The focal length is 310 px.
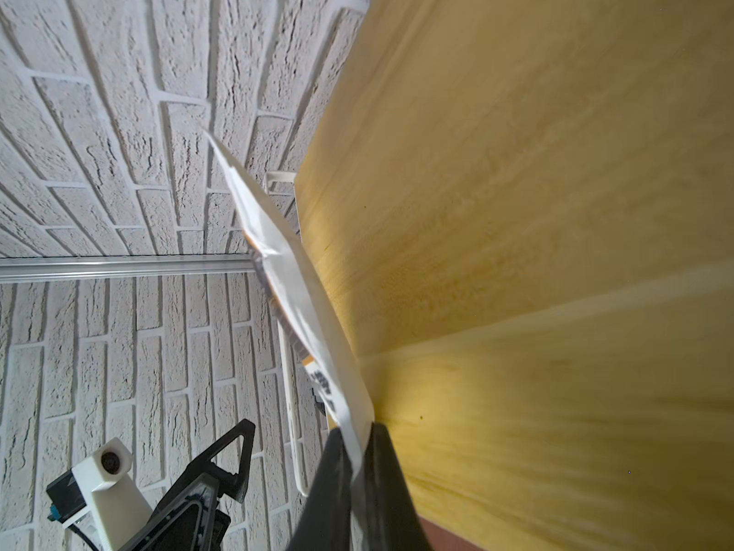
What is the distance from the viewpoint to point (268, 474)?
68.9 cm

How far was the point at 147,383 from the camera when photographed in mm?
630

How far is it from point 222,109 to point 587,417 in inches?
15.07

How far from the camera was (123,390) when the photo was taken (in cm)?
60.9

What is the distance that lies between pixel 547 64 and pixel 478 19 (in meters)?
0.03

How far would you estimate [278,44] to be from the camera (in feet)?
0.89

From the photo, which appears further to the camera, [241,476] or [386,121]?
[241,476]

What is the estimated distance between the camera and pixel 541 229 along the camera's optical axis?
75mm

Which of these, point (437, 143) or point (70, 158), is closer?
point (437, 143)

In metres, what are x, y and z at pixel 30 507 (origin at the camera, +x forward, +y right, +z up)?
(0.511, -0.570, -0.366)

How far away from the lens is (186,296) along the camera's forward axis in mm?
704

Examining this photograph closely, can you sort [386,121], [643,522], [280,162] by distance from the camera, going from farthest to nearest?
[280,162] → [386,121] → [643,522]

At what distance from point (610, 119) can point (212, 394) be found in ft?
2.56

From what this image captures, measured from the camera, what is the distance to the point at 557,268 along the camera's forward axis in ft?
0.24

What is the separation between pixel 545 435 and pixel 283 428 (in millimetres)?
755

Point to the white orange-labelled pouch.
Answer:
[296,295]

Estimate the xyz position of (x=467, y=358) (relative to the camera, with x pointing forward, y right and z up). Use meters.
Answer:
(0.098, 0.031, -0.024)

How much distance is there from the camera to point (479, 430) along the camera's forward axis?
96 millimetres
